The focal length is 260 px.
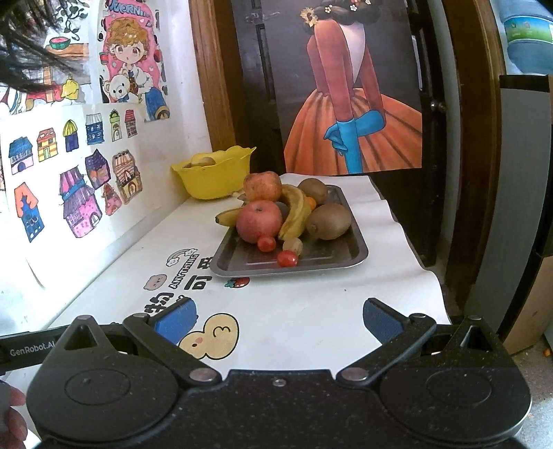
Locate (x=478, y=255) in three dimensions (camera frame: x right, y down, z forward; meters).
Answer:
(0.747, 0.066, 0.761)

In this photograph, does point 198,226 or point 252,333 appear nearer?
point 252,333

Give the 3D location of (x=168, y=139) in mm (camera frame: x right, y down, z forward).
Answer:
(-299, -265, 608)

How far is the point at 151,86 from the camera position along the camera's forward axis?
1.668 feet

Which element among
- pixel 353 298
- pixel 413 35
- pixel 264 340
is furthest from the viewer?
pixel 413 35

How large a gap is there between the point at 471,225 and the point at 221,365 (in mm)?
1021

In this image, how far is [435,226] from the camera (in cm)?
112.5

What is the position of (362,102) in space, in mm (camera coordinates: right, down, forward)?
(316, -524, 860)

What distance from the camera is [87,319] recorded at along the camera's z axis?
0.07 meters

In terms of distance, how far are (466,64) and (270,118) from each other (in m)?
0.80

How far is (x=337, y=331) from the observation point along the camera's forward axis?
22.6 centimetres

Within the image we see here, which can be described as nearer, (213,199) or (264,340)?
(264,340)

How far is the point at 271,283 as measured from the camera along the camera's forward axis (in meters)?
0.31

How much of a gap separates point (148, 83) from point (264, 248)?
518 millimetres

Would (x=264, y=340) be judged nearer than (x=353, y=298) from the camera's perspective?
Yes

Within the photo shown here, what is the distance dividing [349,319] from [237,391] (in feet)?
0.68

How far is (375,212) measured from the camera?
1.430ft

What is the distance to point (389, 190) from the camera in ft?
3.41

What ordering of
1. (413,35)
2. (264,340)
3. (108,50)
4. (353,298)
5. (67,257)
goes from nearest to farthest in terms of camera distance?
(264,340)
(353,298)
(67,257)
(108,50)
(413,35)

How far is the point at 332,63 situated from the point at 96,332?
102.9 cm

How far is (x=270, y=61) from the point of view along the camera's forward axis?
30.79 inches

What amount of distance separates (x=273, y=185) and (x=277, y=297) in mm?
200

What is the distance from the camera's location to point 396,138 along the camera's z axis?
92.8cm
